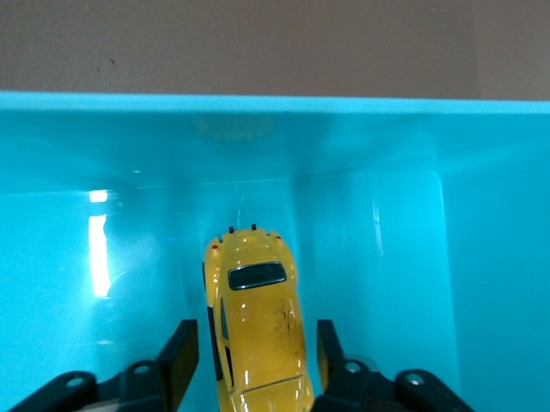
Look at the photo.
What's the image-vertical offset of the yellow beetle car @ (256,322) from the gripper's line in the wrist camera in cm? Use a full sentence.
In the wrist view, the vertical jog that puts the tool tip in line with the yellow beetle car @ (256,322) is 1.8 centimeters up.
